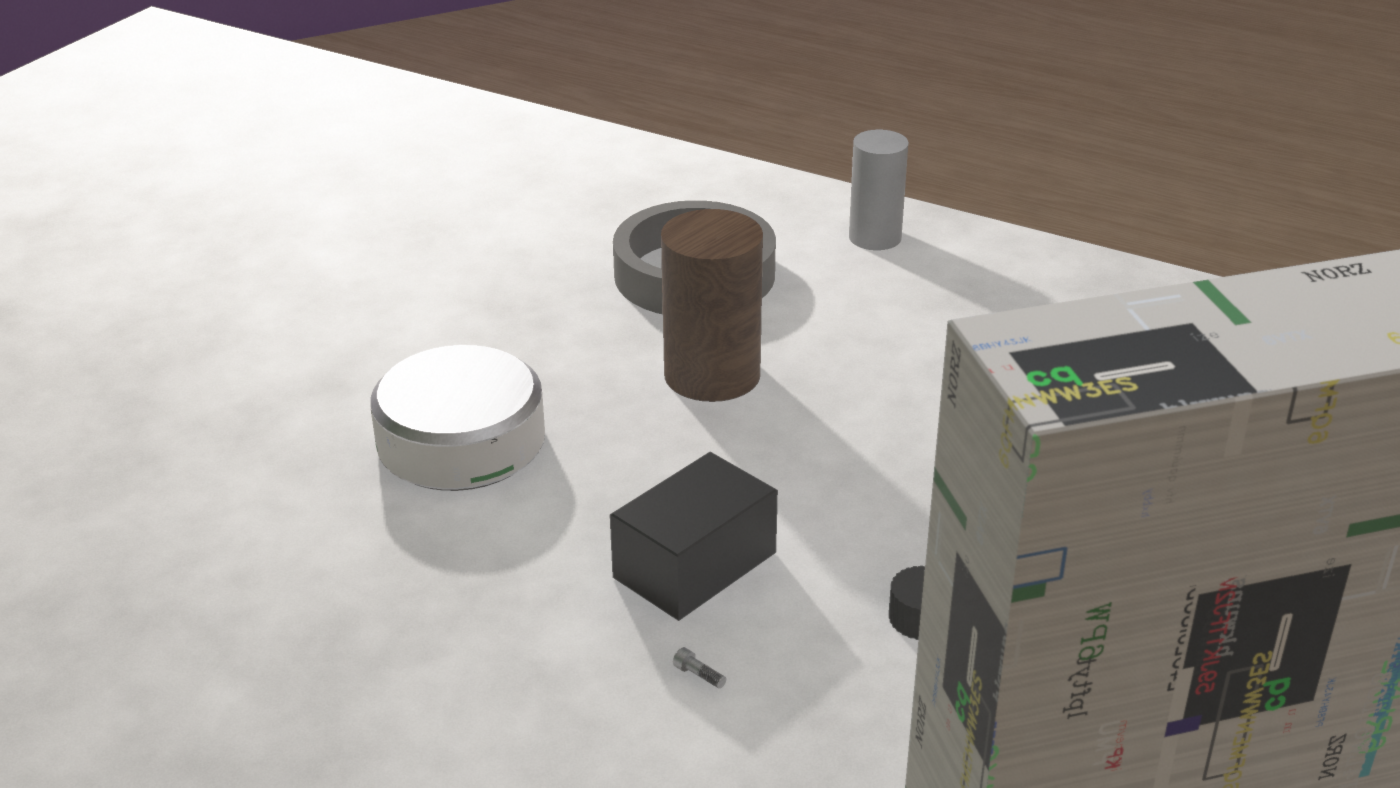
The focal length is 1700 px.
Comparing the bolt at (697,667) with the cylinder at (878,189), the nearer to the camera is the bolt.
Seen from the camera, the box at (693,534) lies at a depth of 74 cm.
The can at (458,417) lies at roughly 82 cm from the camera.
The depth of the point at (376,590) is 77 cm.
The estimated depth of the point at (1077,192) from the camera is 276 cm.
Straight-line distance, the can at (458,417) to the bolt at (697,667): 19 cm.
